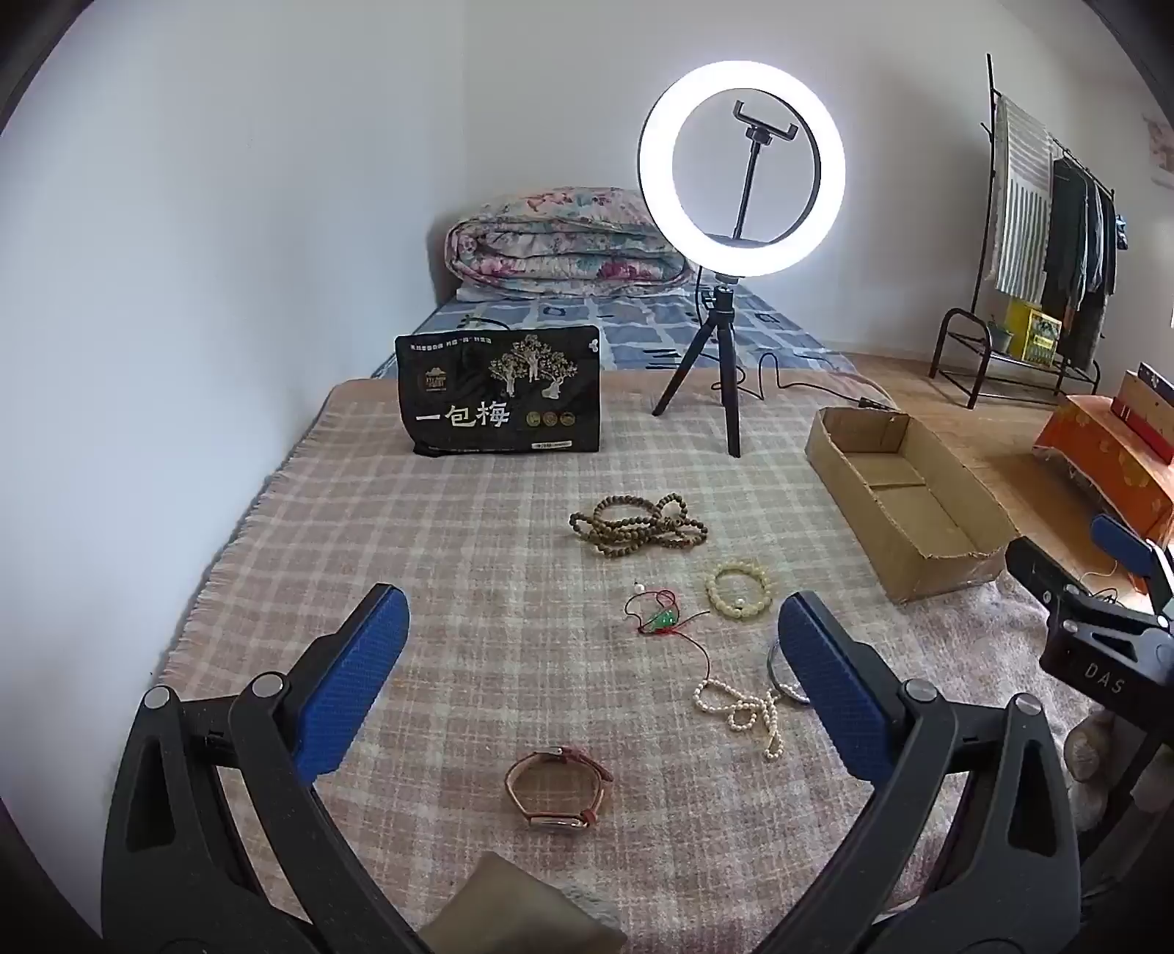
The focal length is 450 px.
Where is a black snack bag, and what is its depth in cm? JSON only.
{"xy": [500, 397], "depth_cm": 50.7}
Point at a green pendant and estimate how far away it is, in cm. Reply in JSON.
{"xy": [661, 621], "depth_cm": 33.1}
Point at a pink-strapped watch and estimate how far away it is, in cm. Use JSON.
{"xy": [560, 789], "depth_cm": 22.5}
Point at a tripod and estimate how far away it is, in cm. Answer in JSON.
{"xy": [734, 397], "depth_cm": 53.3}
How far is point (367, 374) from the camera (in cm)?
79.5
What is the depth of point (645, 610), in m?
0.343
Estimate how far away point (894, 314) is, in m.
1.740
